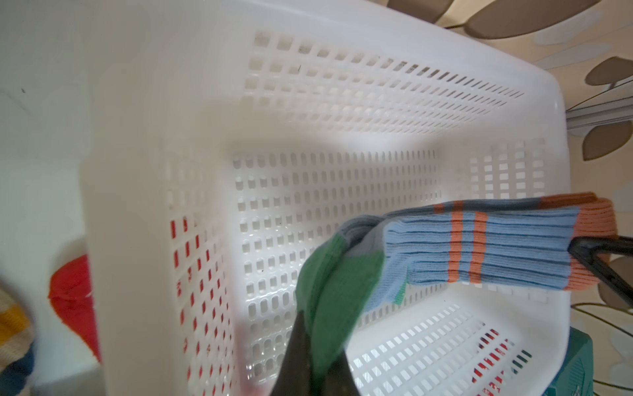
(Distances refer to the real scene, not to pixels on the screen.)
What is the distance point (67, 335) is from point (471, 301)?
1.235ft

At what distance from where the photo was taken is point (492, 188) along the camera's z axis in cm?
26.4

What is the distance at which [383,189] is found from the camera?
24.6cm

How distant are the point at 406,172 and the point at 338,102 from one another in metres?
0.143

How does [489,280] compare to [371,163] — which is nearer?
[489,280]

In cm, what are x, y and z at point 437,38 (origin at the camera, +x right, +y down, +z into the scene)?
(7.0, -8.3, 12.5)

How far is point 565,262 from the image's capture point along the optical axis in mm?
129

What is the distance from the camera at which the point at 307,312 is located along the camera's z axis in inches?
3.01

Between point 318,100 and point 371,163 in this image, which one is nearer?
point 318,100

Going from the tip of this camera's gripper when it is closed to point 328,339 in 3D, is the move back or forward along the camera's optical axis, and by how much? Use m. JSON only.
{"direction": "back", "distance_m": 0.027}

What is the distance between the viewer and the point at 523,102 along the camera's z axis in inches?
8.24

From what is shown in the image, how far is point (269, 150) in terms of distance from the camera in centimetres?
18.6

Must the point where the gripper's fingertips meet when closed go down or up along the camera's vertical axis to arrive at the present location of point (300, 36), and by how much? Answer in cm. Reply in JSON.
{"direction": "up", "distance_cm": 11.8}

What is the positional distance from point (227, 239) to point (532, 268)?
0.671 ft

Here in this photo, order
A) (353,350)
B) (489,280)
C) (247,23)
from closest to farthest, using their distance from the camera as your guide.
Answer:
1. (247,23)
2. (489,280)
3. (353,350)

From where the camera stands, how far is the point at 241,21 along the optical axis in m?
0.087

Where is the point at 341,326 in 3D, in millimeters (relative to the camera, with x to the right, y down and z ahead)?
(8, 38, 69)

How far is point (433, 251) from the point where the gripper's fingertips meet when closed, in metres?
0.086

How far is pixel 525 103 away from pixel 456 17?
109 mm

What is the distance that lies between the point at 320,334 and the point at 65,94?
18.6 centimetres

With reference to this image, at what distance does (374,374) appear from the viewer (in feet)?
0.625

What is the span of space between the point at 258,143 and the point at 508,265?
0.632 ft

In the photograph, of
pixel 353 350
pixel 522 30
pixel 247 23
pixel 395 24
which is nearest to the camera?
pixel 247 23

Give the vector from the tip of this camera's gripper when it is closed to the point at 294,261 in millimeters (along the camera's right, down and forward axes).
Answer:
(-18, 3, 99)

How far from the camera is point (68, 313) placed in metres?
0.127

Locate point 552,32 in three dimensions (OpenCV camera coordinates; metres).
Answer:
(0.270, -0.174, 0.251)
